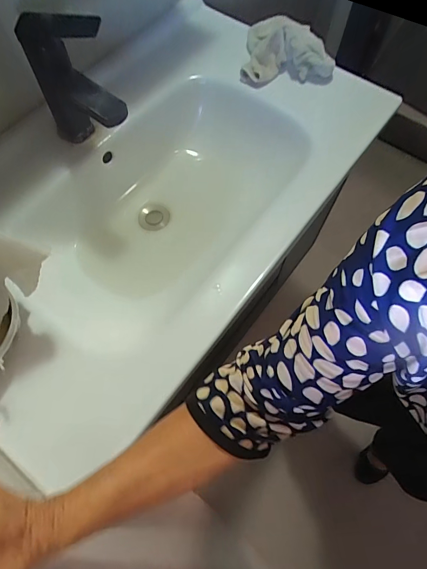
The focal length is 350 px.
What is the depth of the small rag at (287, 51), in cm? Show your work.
Opposite edges: (240, 68), (334, 68)
Actual span: about 17.3 cm
Apparent span = 334 - 240 = 94 px
Distance = focal length * actual span / apparent span = 350 * 17.3 / 94 = 64.4 cm
